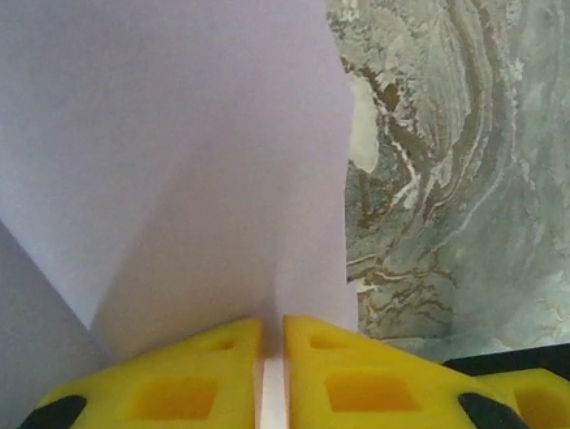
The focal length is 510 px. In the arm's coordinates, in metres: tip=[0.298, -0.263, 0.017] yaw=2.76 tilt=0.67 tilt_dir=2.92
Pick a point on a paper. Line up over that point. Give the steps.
Paper: at (99, 74)
Going straight down, the gripper lands at: (261, 338)
Gap right in the image ≈ -0.025 m
Gap up in the image ≈ 0.052 m
Image right, in the arm's axes = (cos(yaw), sin(yaw)) = (cos(2.76), sin(2.76)) = (-0.928, 0.372)
Image up, in the arm's axes = (-sin(yaw), cos(yaw)) = (-0.372, -0.928)
Move = gap right * image right + gap up * image up = -0.025 * (-0.928, 0.372) + 0.052 * (-0.372, -0.928) = (0.004, -0.058) m
Goal = tip + move = (0.298, -0.263) + (0.004, -0.058) = (0.302, -0.321) m
Length of the move = sqrt(0.004^2 + (-0.058)^2) = 0.058 m
Lined up to begin with (within 0.02 m)? 0.058 >= 0.02, so no
